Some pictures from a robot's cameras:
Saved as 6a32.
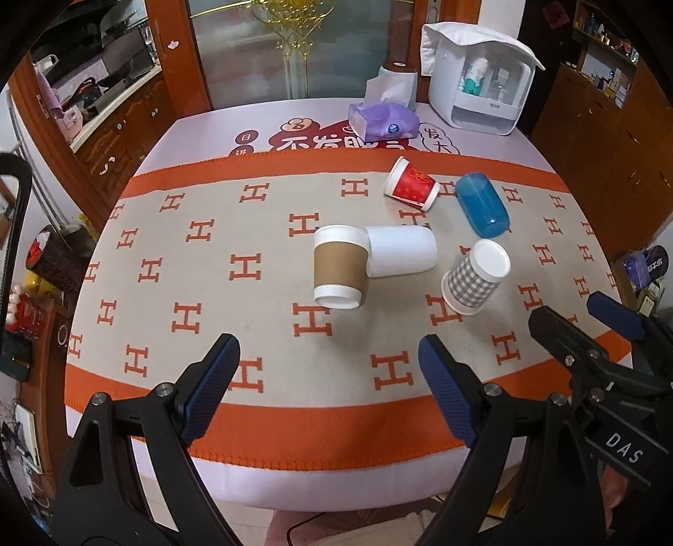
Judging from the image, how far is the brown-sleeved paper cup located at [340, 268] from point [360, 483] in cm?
25.8
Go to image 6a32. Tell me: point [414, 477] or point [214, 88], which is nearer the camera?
point [414, 477]
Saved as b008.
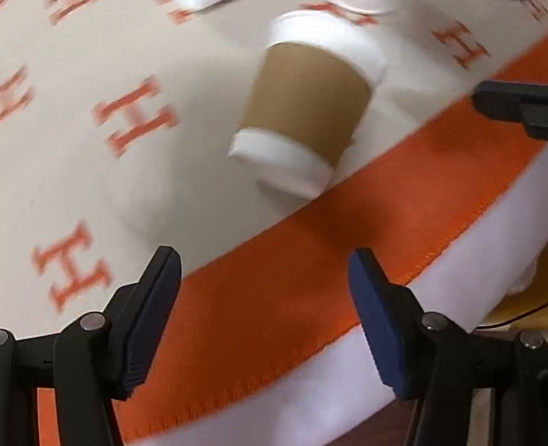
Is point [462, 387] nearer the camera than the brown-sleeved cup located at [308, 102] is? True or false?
True.
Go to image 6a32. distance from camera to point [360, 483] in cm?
21.4
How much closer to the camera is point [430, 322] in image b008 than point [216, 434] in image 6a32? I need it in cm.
15.9
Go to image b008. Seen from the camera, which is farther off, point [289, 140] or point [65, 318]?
point [65, 318]
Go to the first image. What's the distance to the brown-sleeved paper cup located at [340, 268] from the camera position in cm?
29.2
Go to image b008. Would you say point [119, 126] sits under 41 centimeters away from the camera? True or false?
True.
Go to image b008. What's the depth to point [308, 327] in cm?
20.0
